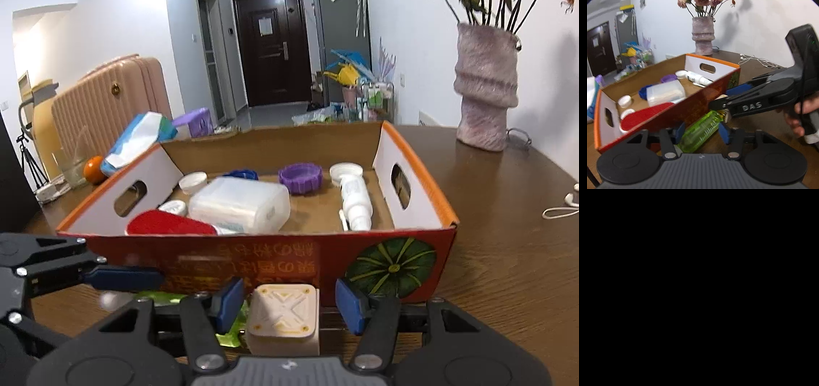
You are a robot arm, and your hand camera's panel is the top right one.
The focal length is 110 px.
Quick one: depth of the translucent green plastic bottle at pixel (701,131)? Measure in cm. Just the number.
15.7
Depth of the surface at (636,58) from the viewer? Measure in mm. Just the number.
1881
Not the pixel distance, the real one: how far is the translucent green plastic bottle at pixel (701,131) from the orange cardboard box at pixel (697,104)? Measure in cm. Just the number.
4.4
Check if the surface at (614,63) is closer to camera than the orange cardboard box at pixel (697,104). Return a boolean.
false
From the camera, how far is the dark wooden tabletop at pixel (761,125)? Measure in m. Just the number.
0.191
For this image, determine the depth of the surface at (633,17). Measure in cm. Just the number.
175.3
